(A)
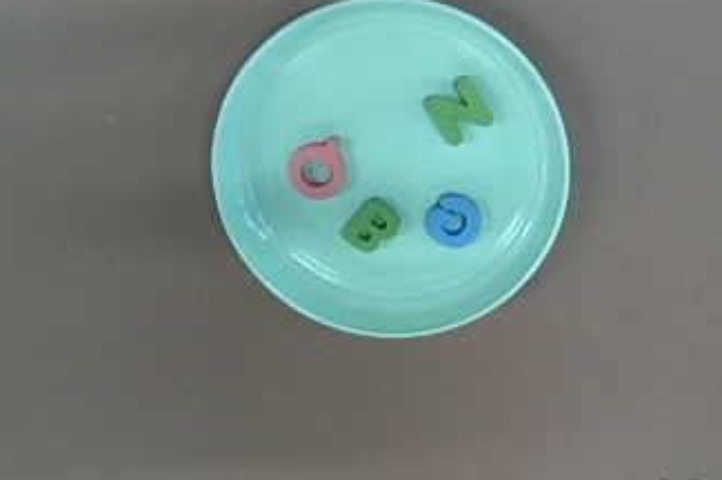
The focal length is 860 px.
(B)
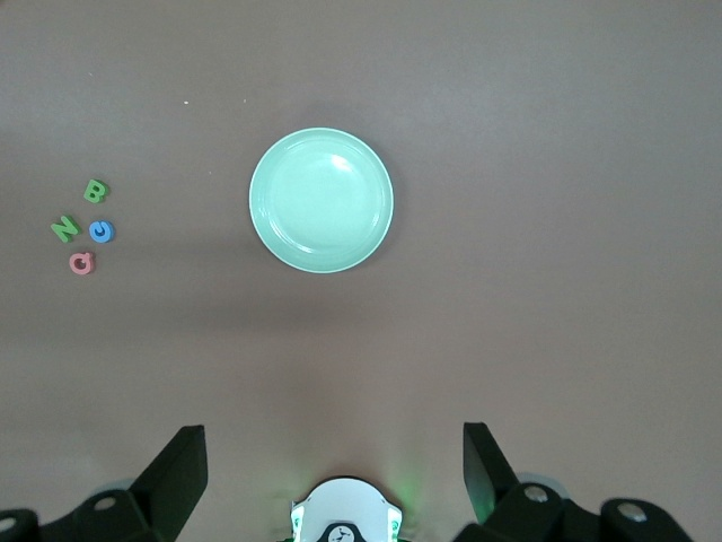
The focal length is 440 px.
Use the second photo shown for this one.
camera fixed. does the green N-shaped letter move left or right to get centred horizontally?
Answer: right
